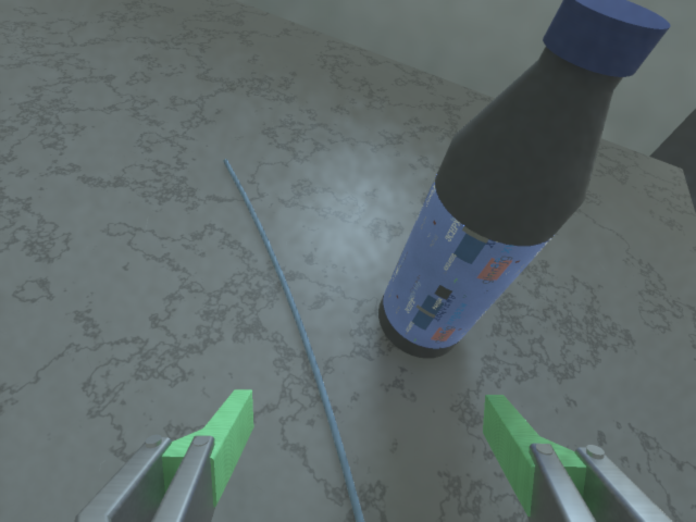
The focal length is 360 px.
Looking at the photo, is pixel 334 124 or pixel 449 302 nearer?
pixel 449 302

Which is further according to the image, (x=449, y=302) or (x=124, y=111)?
(x=124, y=111)

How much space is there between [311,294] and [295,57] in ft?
1.176

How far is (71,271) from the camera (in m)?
0.228

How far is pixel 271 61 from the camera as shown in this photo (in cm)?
44.6

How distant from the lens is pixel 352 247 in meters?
0.280

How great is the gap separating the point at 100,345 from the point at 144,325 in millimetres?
23

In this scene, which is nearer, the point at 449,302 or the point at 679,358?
the point at 449,302

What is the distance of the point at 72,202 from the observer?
262 mm

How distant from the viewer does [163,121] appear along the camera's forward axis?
13.29 inches

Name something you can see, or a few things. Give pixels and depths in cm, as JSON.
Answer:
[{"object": "bottle", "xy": [513, 175], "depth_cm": 12.9}]

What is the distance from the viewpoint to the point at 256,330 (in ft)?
0.736

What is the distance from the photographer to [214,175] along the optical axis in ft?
0.997

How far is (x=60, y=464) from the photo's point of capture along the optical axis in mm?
167

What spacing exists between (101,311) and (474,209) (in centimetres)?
21.4

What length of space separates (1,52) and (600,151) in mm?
661

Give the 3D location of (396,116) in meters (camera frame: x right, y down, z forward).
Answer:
(0.055, -0.163, 0.413)

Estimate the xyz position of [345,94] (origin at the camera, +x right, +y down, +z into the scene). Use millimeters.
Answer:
(-3, -195, 426)
